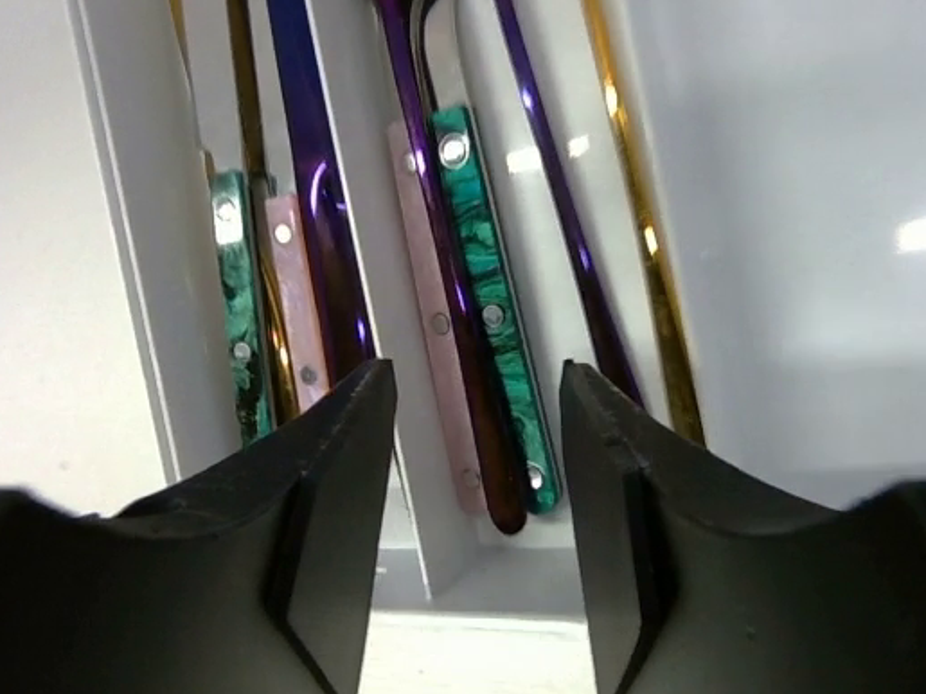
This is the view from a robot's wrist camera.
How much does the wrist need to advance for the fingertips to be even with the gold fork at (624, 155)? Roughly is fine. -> Looks like 0.07 metres.
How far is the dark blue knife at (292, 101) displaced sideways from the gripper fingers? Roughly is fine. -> From here, 0.06 metres to the left.
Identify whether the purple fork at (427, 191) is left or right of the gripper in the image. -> I'd say left.
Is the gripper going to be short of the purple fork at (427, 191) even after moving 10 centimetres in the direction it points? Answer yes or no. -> no
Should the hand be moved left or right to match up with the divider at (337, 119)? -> The divider at (337, 119)? left.
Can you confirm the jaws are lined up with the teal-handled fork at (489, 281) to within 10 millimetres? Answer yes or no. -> no
